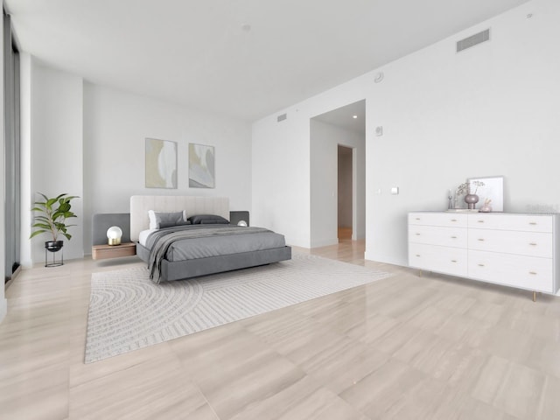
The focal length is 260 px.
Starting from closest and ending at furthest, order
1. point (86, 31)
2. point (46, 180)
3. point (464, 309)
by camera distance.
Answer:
point (464, 309) → point (86, 31) → point (46, 180)

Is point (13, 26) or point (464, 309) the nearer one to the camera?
point (464, 309)

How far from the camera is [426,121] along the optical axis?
3727 millimetres

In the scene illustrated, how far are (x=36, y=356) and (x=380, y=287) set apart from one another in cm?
292

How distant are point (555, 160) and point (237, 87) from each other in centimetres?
461

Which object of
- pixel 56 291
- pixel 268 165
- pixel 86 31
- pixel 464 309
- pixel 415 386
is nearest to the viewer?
pixel 415 386

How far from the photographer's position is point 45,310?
7.61ft

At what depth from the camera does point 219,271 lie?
10.5 feet

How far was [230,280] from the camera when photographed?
3201 mm

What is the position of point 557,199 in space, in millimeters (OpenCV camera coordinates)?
(2841, -103, 2703)

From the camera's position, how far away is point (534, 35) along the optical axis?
2.84 m

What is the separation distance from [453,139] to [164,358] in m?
3.95

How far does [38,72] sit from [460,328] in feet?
21.2

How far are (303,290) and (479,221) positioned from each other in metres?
2.04

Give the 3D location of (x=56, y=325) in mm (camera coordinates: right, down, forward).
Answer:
(-1720, 885, 2033)

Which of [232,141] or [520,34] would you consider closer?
[520,34]

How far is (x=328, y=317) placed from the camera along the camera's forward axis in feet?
7.07

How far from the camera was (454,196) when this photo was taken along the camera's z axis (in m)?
3.44

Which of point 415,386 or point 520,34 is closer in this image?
point 415,386

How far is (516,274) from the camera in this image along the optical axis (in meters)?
2.58

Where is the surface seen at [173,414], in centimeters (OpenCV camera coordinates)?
(-46, 89, 115)

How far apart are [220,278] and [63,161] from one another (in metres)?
3.49

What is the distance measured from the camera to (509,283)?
8.59 ft
